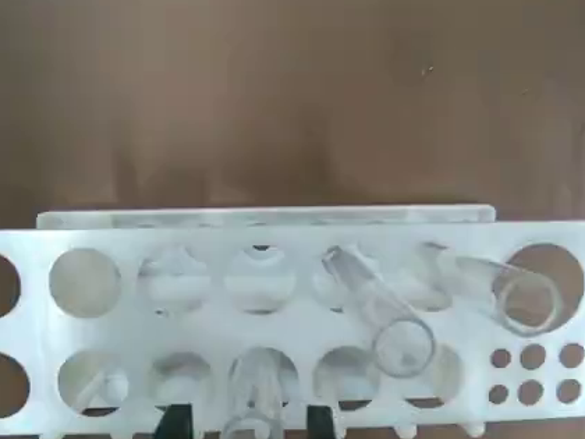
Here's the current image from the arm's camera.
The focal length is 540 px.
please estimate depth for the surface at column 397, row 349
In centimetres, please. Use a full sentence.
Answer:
In this image, the depth of the surface at column 397, row 349 is roughly 12.2 centimetres.
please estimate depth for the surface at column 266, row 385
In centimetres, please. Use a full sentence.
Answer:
In this image, the depth of the surface at column 266, row 385 is roughly 16.4 centimetres.
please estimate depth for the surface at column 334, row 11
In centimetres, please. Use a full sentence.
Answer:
In this image, the depth of the surface at column 334, row 11 is roughly 25.8 centimetres.
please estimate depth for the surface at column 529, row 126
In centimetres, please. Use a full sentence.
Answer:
In this image, the depth of the surface at column 529, row 126 is roughly 26.7 centimetres.
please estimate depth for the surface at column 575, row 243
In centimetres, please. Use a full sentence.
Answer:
In this image, the depth of the surface at column 575, row 243 is roughly 17.8 centimetres.
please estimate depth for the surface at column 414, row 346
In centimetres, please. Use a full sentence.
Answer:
In this image, the depth of the surface at column 414, row 346 is roughly 12.0 centimetres.
